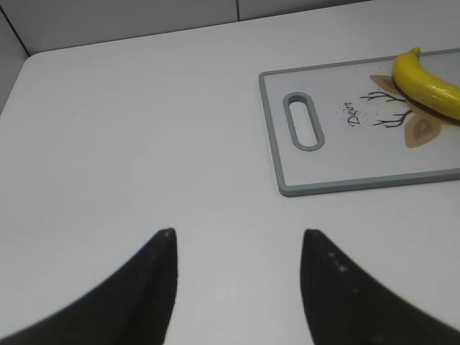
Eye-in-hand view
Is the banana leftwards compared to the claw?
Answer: no
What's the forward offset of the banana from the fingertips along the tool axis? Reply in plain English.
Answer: Roughly 353 mm.
